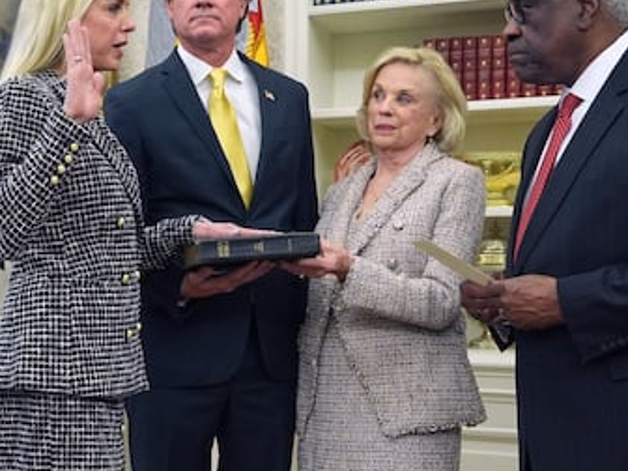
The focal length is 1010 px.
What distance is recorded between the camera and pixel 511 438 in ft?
10.7

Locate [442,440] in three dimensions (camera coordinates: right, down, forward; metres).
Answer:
(0.27, 0.43, 2.12)

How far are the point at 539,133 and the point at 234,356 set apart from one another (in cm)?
77

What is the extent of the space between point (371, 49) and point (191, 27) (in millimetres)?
1394

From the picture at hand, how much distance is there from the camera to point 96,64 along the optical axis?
1.97 metres

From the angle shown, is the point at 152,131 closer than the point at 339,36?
Yes

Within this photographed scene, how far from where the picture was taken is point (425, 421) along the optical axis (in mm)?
2086

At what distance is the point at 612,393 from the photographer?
163cm

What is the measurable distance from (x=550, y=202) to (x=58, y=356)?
2.96 feet

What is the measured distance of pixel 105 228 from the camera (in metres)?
1.87

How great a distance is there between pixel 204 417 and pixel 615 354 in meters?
0.88

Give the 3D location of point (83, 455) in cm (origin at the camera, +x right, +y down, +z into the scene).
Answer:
(-41, 39, 184)

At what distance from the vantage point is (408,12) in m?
3.25

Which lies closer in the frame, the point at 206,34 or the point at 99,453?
the point at 99,453

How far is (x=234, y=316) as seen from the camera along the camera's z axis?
6.99 ft

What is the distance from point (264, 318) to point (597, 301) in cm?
79

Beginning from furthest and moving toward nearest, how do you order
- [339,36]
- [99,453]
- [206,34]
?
[339,36], [206,34], [99,453]

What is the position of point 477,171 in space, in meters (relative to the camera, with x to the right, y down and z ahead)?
(0.37, -0.14, 2.25)

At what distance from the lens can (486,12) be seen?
3.31m

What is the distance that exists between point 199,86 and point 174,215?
0.30m

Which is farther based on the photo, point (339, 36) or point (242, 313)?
point (339, 36)

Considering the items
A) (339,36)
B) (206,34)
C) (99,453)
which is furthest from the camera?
(339,36)

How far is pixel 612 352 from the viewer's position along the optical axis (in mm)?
1631
